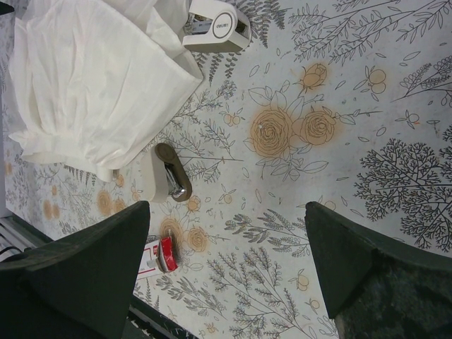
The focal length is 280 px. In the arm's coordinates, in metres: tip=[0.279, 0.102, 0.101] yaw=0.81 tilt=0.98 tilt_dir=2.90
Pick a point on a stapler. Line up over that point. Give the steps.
Stapler: at (220, 27)
Where the gripper would land: (299, 189)
Gap right in the image ≈ -0.058 m
Gap up in the image ≈ 0.133 m
Image right, in the arm's axes = (cos(yaw), sin(yaw)) = (cos(0.81), sin(0.81)) = (0.689, 0.724)
Image up, in the arm's axes = (-sin(yaw), cos(yaw)) = (-0.724, 0.689)
Move = gap right · image right + gap up · image up = -0.058 · (0.689, 0.724) + 0.133 · (-0.724, 0.689) = (-0.136, 0.050) m
New position = tip + move = (0.279, 0.102) + (-0.136, 0.050) = (0.143, 0.152) m
Distance to move = √((-0.136)² + 0.050²) = 0.145 m
Lined up before the move (within 0.02 m)? 0.145 ≥ 0.02, so no
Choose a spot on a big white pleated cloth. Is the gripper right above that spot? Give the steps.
Big white pleated cloth: at (102, 70)
Where the gripper would land: (299, 189)
Gap right in the image ≈ -0.218 m
Gap up in the image ≈ 0.123 m
Image right, in the arm's axes = (cos(yaw), sin(yaw)) = (cos(0.81), sin(0.81)) = (0.689, 0.724)
Image up, in the arm's axes = (-sin(yaw), cos(yaw)) = (-0.724, 0.689)
Move = gap right · image right + gap up · image up = -0.218 · (0.689, 0.724) + 0.123 · (-0.724, 0.689) = (-0.239, -0.073) m
New position = tip + move = (0.279, 0.102) + (-0.239, -0.073) = (0.040, 0.029) m
Distance to move = √((-0.239)² + (-0.073)²) = 0.250 m
Lined up (within 0.02 m)? 0.250 ≥ 0.02, so no
